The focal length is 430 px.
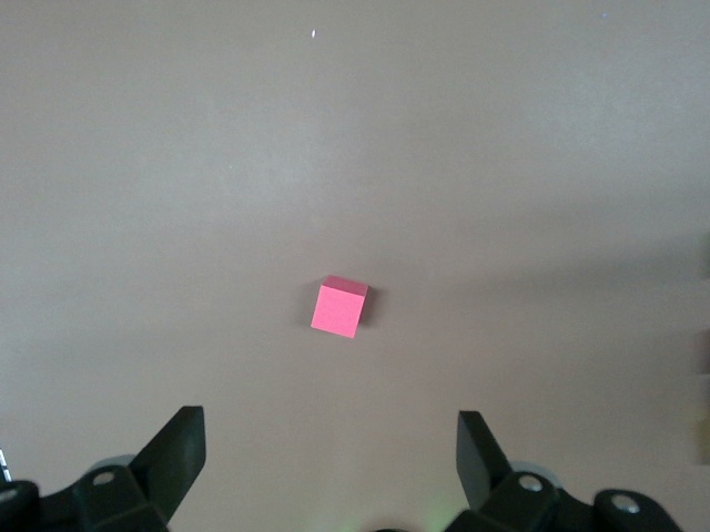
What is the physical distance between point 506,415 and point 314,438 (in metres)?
0.295

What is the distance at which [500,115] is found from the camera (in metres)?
0.551

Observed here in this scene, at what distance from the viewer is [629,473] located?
0.632m

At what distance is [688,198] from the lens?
1.799 feet

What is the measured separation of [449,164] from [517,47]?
0.163 meters

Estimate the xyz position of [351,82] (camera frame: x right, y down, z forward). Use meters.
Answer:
(-0.010, -0.246, 0.561)

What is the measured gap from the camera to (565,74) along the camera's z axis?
0.534 metres

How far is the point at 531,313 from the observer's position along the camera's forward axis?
1.962 feet

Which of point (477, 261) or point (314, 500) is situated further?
point (314, 500)

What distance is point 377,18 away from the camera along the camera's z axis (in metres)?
0.542

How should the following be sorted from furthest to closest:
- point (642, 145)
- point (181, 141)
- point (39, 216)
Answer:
point (39, 216) → point (181, 141) → point (642, 145)

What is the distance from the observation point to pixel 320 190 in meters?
0.593

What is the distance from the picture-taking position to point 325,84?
0.564 m

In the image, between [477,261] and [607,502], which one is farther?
[477,261]

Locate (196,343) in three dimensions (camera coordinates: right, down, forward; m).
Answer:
(-0.248, 0.111, 0.658)

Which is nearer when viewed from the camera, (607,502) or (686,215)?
(607,502)

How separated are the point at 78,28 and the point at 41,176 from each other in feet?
0.708

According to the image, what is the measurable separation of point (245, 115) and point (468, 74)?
299mm

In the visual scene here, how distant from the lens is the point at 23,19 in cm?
58.7

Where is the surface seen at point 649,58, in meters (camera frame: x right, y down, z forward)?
(0.355, -0.260, 0.521)

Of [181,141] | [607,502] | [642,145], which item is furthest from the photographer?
[181,141]

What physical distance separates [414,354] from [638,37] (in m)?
0.493

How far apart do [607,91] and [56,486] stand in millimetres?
1052
